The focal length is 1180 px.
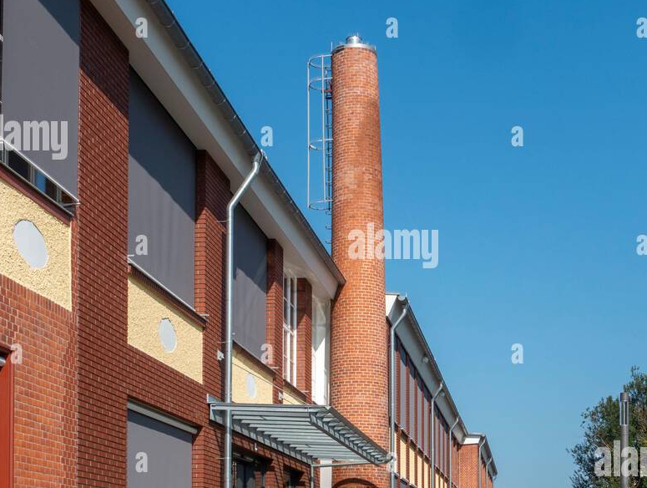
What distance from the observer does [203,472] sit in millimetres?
19157

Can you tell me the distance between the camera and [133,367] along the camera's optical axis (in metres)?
16.2

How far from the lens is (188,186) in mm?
19459

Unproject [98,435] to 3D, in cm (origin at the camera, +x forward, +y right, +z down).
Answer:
(1462, -276, 236)

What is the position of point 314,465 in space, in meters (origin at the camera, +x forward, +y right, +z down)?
(28.78, -0.23, 5.44)

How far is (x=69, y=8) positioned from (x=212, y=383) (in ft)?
26.1

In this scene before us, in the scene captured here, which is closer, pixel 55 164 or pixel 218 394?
pixel 55 164

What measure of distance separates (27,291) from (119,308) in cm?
297

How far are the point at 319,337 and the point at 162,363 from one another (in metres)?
13.7

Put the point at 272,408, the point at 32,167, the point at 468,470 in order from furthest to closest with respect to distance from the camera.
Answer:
the point at 468,470, the point at 272,408, the point at 32,167

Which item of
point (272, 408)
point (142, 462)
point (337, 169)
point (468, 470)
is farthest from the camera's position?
point (468, 470)

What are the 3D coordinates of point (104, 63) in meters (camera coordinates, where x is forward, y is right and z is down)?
(15.41, -2.80, -2.32)

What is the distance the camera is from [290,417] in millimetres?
20305

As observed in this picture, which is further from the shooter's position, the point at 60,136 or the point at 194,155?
the point at 194,155

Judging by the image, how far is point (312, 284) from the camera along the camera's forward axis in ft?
96.8

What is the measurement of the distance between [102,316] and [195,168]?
545 cm

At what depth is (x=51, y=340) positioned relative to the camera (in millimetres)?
13338

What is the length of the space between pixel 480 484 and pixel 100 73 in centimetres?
6034

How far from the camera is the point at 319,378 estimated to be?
3091 cm

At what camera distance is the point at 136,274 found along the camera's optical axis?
16553mm

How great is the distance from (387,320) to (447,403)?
834 inches

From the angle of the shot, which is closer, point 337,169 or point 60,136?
point 60,136

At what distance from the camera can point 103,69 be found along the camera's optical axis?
15366mm
